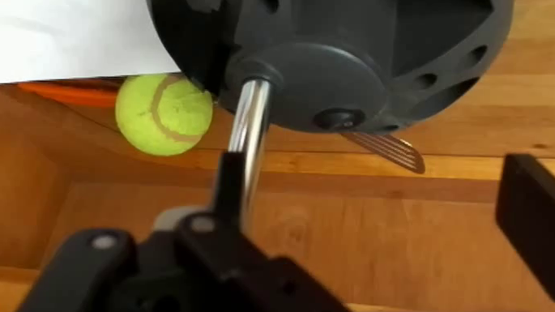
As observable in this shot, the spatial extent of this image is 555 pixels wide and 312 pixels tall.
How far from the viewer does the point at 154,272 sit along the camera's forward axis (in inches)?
4.51

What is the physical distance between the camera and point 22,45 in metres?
0.366

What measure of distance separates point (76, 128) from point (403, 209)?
0.906ft

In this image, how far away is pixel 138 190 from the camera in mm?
562

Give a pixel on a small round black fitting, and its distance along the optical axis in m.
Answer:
(338, 118), 0.253 m

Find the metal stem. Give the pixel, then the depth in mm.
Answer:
[251,127], 232 mm

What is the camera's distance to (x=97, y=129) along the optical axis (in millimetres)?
488

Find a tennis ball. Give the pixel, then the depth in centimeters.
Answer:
[164,113], 36.8 centimeters

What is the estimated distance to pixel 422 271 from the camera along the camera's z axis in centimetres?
46.1

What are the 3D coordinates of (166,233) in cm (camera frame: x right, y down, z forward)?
(-2.4, 1.6, 12.7)

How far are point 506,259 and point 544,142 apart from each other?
0.095m

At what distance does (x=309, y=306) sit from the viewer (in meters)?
0.091

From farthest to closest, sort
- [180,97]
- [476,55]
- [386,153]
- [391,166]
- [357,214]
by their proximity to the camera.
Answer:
[357,214], [391,166], [386,153], [180,97], [476,55]

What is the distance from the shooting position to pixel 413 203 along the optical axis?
1.587 feet

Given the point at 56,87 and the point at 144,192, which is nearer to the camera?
the point at 56,87

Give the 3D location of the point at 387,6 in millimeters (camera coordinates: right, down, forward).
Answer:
(46, -63, 247)

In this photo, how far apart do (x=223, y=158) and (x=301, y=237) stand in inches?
13.69

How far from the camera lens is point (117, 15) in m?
0.349

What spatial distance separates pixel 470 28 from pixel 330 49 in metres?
0.056

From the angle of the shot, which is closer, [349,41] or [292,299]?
[292,299]
